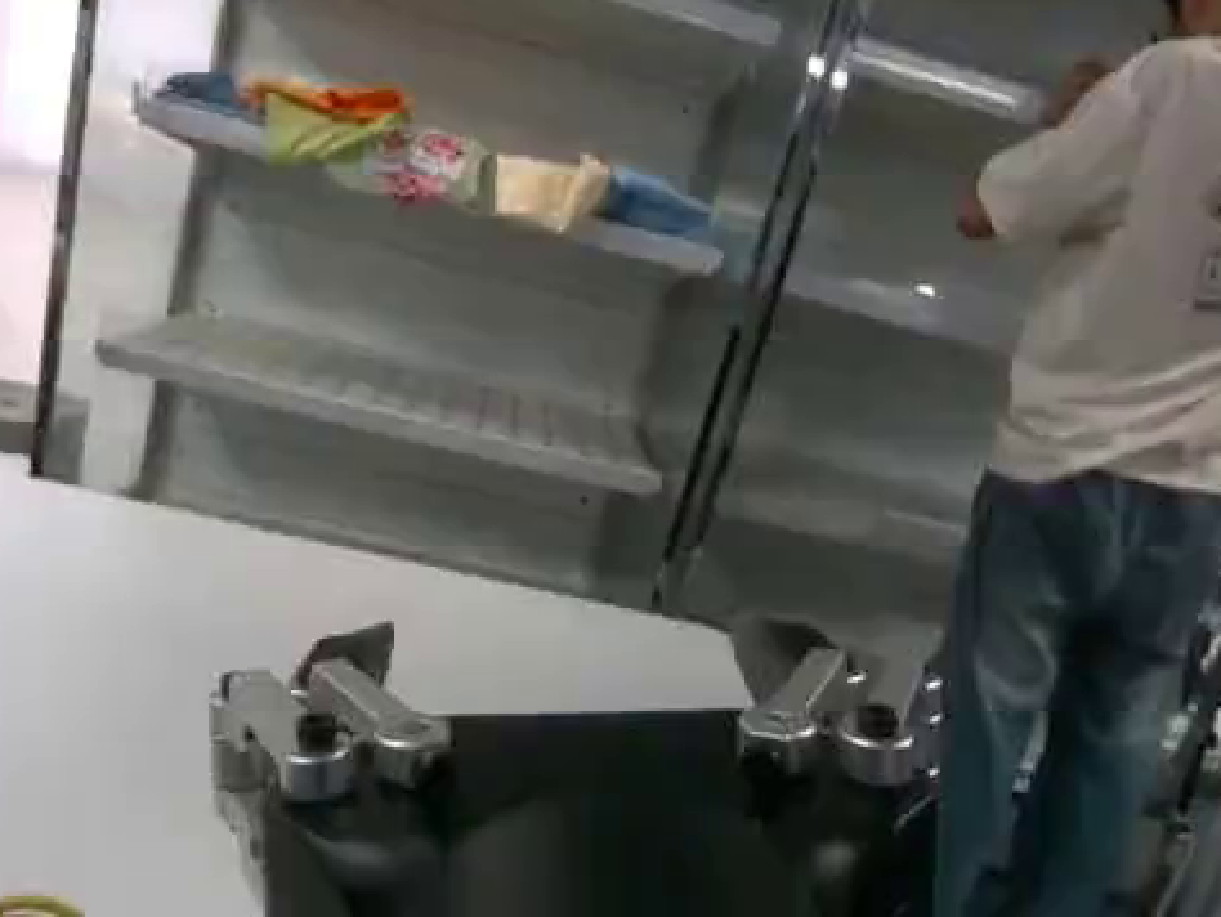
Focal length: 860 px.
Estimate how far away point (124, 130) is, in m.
1.24
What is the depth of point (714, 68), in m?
1.44
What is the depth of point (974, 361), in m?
1.35
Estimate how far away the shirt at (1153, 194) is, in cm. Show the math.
Actual span ≈ 49.7 cm
Edge pixels: (1074, 473), (1197, 40)
Span in the image = √((1197 - 1074)² + (473 - 40)²) = 450 px
Depth = focal length × actual span / span in the image = 860 × 49.7 / 450 = 95.0 cm
